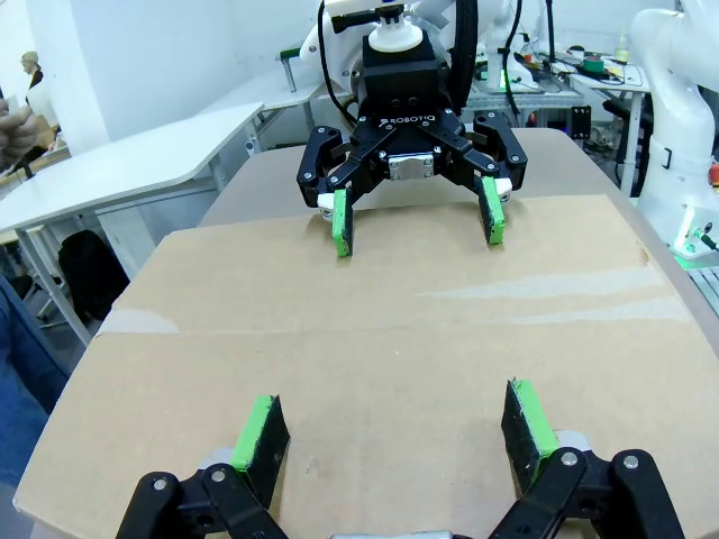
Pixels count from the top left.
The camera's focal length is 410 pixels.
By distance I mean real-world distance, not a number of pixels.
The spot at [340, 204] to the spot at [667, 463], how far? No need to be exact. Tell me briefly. 9 inches or so.
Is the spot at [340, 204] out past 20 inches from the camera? No
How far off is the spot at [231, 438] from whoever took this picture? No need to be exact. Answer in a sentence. I'd say 6 inches.
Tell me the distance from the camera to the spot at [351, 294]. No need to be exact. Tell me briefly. Approximately 9 inches.
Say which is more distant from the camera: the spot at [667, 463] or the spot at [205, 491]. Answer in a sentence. The spot at [667, 463] is further.
